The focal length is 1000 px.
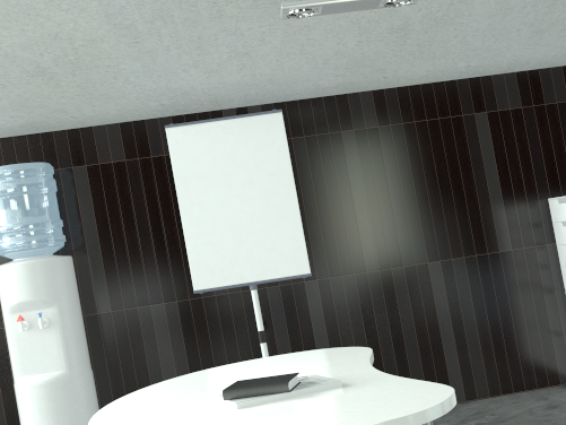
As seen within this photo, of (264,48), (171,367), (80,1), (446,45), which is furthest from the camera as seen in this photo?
(171,367)

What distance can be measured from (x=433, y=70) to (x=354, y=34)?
95 cm

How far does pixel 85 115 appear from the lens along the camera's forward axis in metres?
5.90

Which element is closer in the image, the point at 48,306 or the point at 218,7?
the point at 218,7

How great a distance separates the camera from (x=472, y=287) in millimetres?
6125

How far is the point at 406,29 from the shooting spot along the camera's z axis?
17.0 feet

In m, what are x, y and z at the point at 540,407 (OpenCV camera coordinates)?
(1.46, 1.11, 5.60)

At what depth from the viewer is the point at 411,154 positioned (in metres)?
6.15

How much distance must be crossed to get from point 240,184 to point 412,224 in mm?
1139

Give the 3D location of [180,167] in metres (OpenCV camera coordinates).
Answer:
(-0.57, -0.25, 5.74)

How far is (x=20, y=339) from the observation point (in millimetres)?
5664

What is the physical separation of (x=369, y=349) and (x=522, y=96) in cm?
321

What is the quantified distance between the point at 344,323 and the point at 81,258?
1.60m

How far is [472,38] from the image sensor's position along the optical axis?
17.9 feet

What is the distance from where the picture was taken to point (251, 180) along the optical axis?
5.71 m

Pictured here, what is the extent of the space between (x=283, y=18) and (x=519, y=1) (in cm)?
134

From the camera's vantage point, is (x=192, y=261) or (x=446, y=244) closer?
(x=192, y=261)

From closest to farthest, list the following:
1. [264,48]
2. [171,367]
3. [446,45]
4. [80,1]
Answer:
[80,1] < [264,48] < [446,45] < [171,367]

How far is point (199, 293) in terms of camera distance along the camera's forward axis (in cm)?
573

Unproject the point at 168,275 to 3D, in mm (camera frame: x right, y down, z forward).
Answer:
(-672, 373, 6093)

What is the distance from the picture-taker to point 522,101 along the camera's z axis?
6.18 meters

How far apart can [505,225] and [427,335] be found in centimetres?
84
